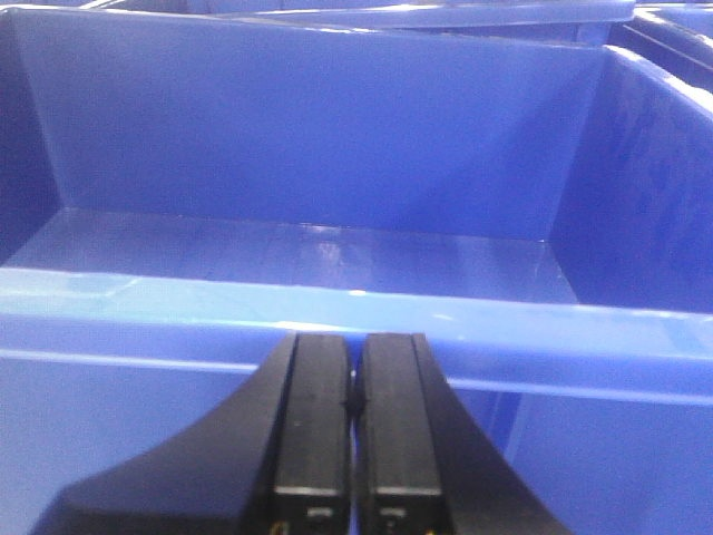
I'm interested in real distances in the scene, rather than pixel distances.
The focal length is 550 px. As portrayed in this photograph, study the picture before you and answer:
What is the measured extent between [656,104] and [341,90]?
0.696 ft

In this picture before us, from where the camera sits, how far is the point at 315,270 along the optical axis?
0.430 metres

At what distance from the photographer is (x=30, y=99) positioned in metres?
0.425

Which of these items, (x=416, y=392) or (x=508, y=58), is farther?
(x=508, y=58)

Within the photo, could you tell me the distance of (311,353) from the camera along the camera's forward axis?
0.373ft

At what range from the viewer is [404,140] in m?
0.440

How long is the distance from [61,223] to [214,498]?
459mm

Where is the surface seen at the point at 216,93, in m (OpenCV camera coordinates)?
(-0.098, -0.115, 0.425)

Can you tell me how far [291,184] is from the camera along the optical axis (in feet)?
1.518

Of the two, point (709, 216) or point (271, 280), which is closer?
point (709, 216)

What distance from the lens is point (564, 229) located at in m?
0.448

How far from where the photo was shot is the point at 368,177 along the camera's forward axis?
457mm

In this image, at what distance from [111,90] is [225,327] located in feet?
1.166

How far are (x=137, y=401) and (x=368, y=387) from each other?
0.245 feet

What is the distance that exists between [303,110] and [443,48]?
115 millimetres

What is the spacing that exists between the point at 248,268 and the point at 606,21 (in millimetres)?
324

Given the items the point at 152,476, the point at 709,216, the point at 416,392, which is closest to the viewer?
the point at 152,476

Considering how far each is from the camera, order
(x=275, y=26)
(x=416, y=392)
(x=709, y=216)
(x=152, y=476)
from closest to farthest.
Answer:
(x=152, y=476) → (x=416, y=392) → (x=709, y=216) → (x=275, y=26)

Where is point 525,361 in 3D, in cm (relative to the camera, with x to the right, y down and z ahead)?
(4.6, 3.0, 13.9)

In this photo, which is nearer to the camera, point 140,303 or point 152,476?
point 152,476

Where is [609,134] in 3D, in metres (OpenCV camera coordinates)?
(0.184, -0.075, 0.383)

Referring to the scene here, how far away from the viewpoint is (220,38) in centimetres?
40.4

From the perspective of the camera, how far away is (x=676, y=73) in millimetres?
415
